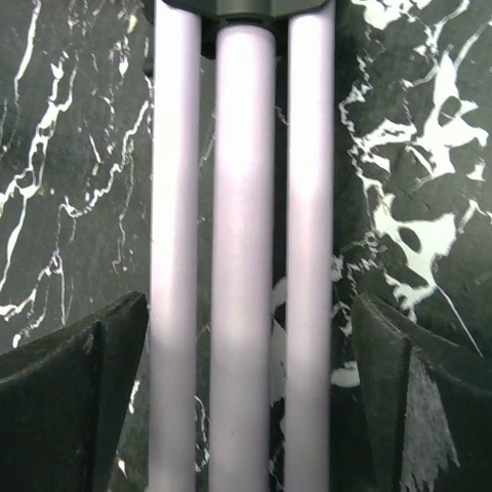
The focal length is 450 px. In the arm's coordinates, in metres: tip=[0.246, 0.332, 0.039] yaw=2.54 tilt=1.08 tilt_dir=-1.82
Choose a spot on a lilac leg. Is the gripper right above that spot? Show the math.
Lilac leg: pixel (310, 31)
Going straight down, the gripper lands at: (247, 303)
Offset right in the image ≈ 0.031 m
Offset up in the image ≈ 0.081 m
Image right, in the arm's axes = (cos(yaw), sin(yaw)) = (cos(2.54), sin(2.54)) = (-0.824, 0.566)
Image up, in the arm's axes = (-sin(yaw), cos(yaw)) = (-0.566, -0.824)
Move = offset right * image right + offset up * image up = 0.031 * (-0.824, 0.566) + 0.081 * (-0.566, -0.824) = (-0.071, -0.049) m
Target = tip + move = (0.246, 0.332) + (-0.071, -0.049) = (0.175, 0.283) m
Distance to move = sqrt((-0.071)^2 + (-0.049)^2) = 0.086 m
Lined up (within 0.02 m)? 0.086 >= 0.02, so no
